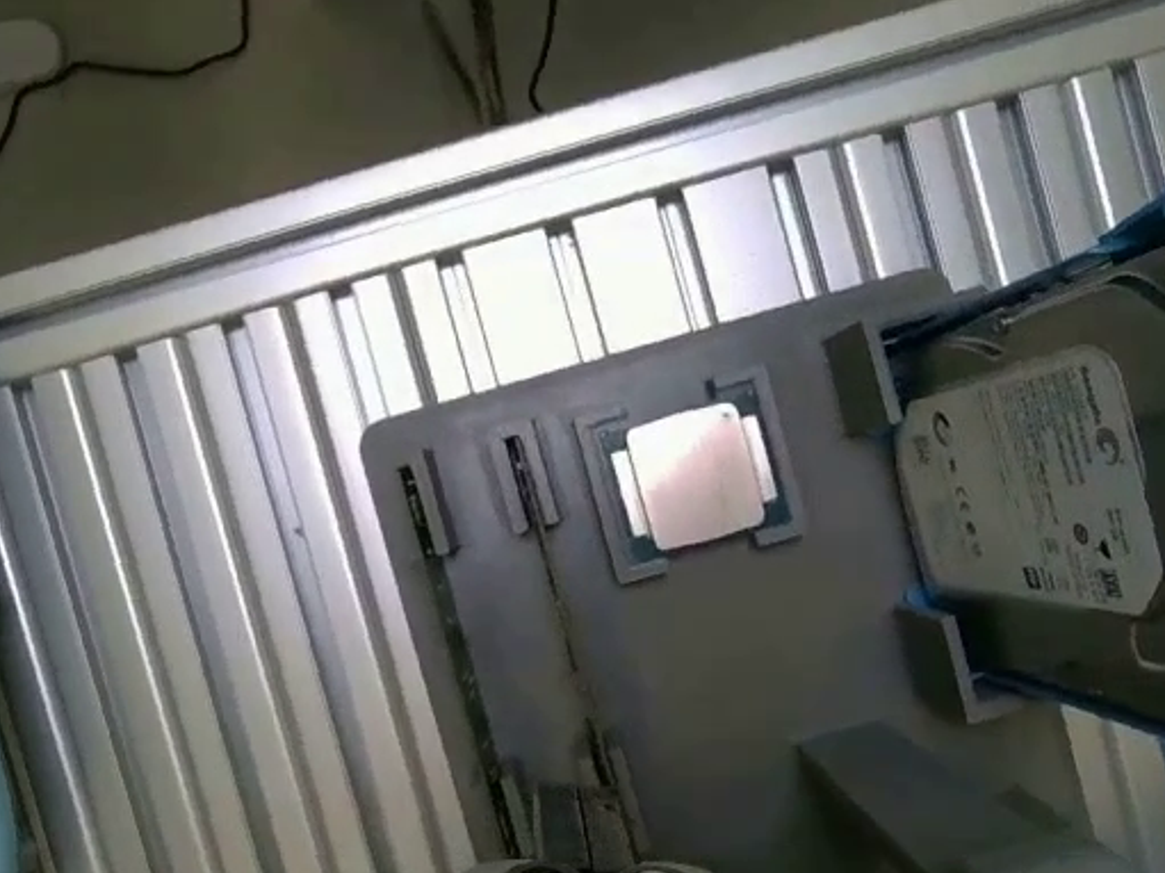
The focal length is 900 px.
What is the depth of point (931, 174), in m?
0.31
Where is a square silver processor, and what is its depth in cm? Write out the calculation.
Pixel: (696, 475)
Edge pixels: (622, 497), (767, 456)
Size in the image = √((767 - 622)² + (497 - 456)²) = 151 px
Real size ≈ 4.9 cm
Distance from the camera = focal length × real size / size in the image = 900 × 4.9 / 151 = 29.2 cm
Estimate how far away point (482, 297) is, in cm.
31.5
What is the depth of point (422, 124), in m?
1.19
